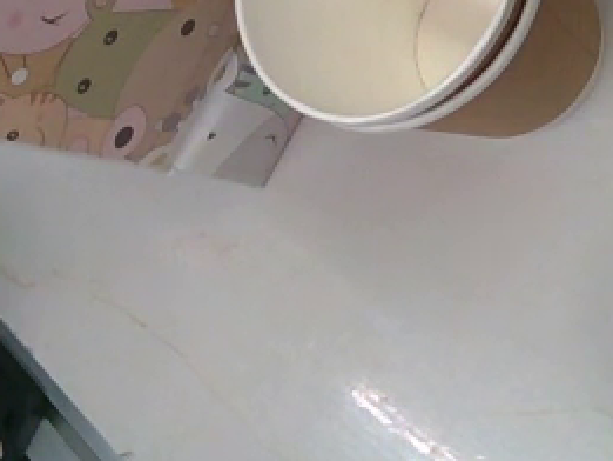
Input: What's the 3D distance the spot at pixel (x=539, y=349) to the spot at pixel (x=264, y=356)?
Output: approx. 4.5 inches
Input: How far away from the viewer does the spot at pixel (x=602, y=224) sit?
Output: approx. 11.9 inches
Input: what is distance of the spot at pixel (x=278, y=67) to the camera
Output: approx. 10.1 inches
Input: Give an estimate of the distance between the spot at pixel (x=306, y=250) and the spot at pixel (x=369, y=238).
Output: approx. 1.2 inches
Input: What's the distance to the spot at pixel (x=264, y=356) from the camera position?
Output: approx. 14.8 inches
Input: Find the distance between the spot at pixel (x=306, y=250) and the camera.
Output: approx. 14.5 inches
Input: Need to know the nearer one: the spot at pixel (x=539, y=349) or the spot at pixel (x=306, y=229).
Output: the spot at pixel (x=539, y=349)
